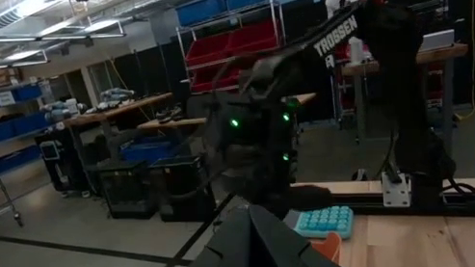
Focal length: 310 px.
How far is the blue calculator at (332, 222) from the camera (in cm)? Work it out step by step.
Actual size ≈ 10.9 cm
Endpoints: (298, 222), (352, 222)
Apparent size = 352 - 298 = 54 px
Depth = focal length × actual size / apparent size = 310 × 10.9 / 54 = 62.6 cm
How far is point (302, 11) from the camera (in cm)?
356.8
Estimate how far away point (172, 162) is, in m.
2.606
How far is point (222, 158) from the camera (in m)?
0.424
